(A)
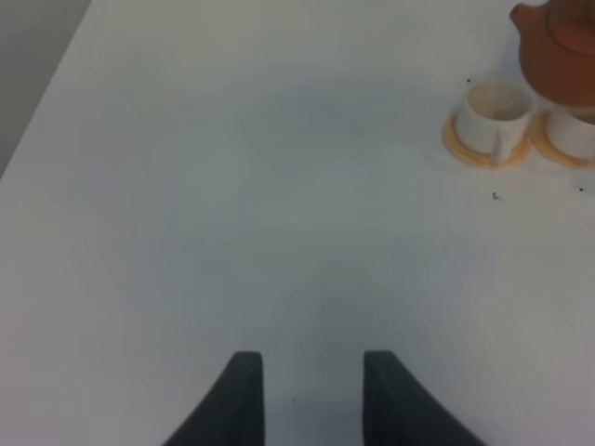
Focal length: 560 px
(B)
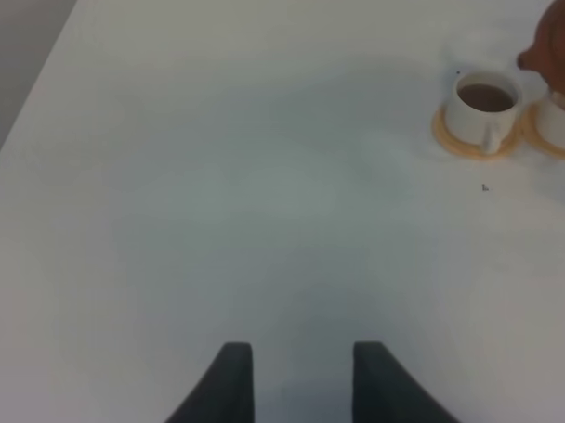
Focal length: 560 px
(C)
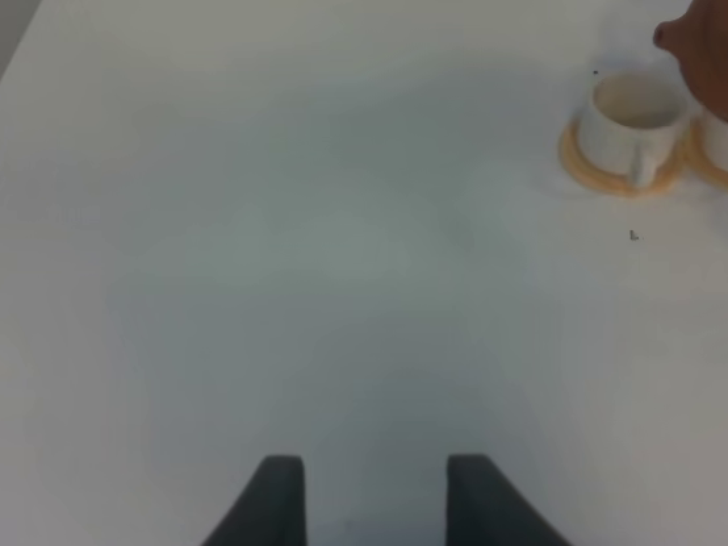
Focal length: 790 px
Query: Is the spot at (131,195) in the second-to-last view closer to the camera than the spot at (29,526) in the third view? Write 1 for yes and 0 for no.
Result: 0
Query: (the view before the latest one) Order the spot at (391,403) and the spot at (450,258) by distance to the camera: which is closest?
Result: spot at (391,403)
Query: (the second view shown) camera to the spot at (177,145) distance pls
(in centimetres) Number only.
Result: 42.7
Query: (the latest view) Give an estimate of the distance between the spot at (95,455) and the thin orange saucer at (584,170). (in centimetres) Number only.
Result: 27.0
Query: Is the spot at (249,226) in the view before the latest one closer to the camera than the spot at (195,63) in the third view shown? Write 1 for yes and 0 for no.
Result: 1
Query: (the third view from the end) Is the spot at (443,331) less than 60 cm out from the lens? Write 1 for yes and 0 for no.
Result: 1
